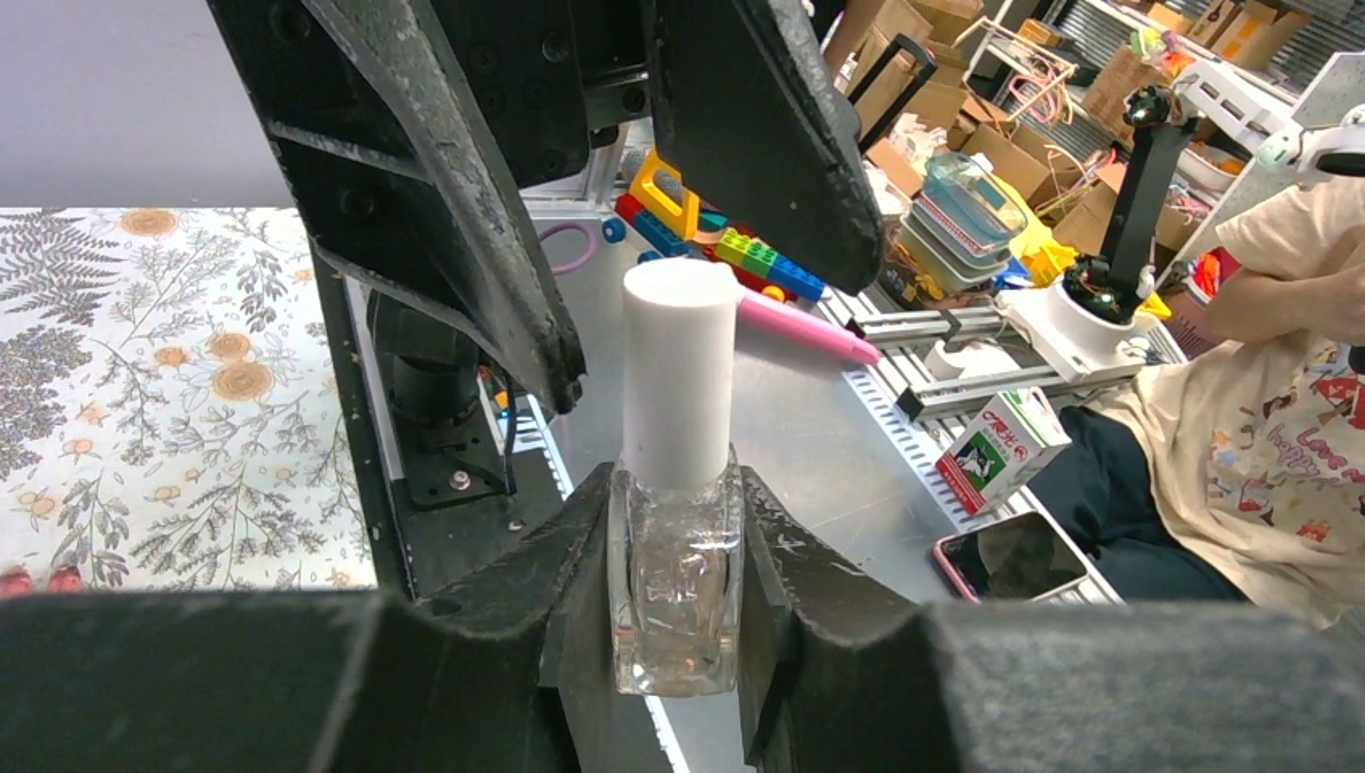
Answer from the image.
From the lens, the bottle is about 10 centimetres away.
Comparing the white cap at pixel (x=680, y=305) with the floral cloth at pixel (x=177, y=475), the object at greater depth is the floral cloth.
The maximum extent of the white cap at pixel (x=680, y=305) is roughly 3 centimetres.
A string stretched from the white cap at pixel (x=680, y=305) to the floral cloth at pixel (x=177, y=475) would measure 51 centimetres.
